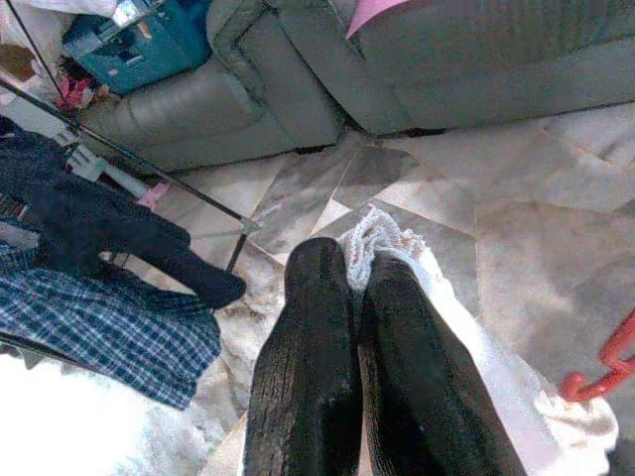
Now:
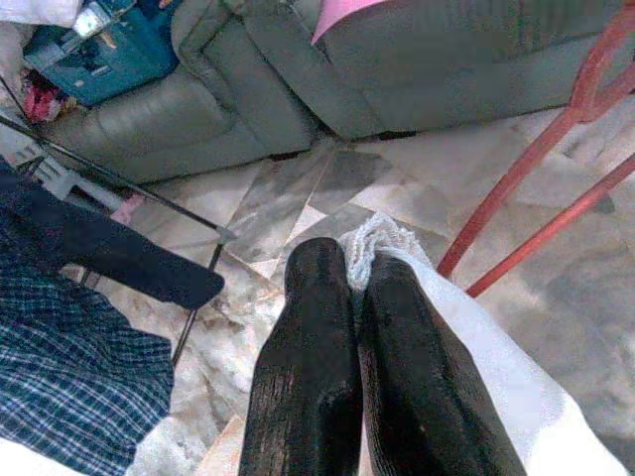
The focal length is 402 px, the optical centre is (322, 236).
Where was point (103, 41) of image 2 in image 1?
[140, 30]
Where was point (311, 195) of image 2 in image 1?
[335, 189]
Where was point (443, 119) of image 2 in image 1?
[473, 117]
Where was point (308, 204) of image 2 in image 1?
[332, 198]
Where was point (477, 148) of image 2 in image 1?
[508, 147]
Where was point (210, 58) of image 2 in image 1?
[243, 49]
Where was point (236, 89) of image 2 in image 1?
[267, 82]
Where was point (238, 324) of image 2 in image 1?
[260, 314]
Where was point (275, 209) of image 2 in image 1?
[299, 202]
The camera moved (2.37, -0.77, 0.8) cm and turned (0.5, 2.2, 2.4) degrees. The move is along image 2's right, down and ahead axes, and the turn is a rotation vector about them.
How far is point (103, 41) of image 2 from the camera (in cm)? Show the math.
Same point in image 1: (140, 30)
Lens distortion: small
Without the rotation = (140, 30) rotated by (-0.5, -2.2, -2.4) degrees = (113, 39)
Disparity in x = 113 - 103 = 10 px
Pixels from centre = 113 - 322 = -209 px
Depth = (focal length × move right - pixels from centre × move ahead) / disparity = (402 × 2.37 - (-209) × 0.8) / 10 = (952.74 - (-167.2)) / 10 = 1119.94 / 10 = 112.0 cm
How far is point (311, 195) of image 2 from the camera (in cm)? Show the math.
Same point in image 1: (335, 189)
Lens distortion: small
Without the rotation = (335, 189) rotated by (-0.5, -2.2, -2.4) degrees = (318, 192)
Disparity in x = 318 - 311 = 7 px, too small to triangulate
Depth by eye ≈ 121.9 cm
